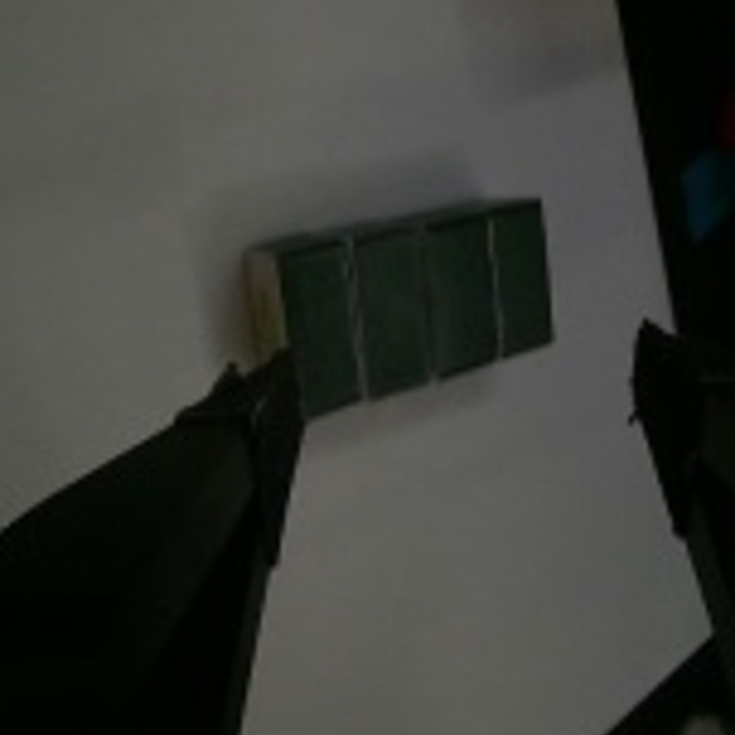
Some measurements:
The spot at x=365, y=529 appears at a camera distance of 293 mm.
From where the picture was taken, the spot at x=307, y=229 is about 273 mm away.
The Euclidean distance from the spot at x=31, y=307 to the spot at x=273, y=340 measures 80 mm.
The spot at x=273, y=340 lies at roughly 250 mm from the camera.
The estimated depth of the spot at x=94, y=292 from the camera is 259 mm.
